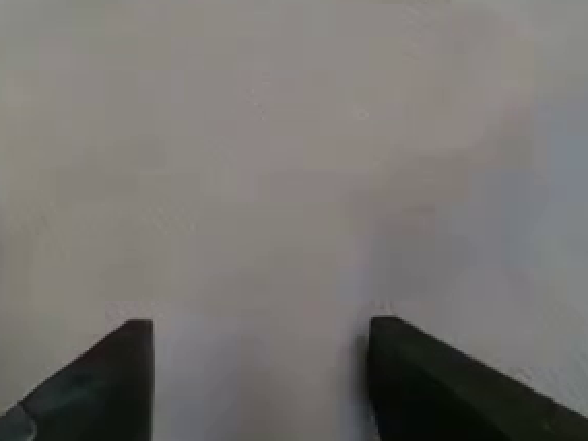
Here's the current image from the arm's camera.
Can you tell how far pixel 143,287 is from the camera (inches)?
4.9 in
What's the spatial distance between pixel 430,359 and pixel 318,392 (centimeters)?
3.3 cm
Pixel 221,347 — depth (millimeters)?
122 mm
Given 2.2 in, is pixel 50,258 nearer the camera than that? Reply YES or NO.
NO
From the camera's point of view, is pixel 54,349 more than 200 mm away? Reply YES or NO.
NO
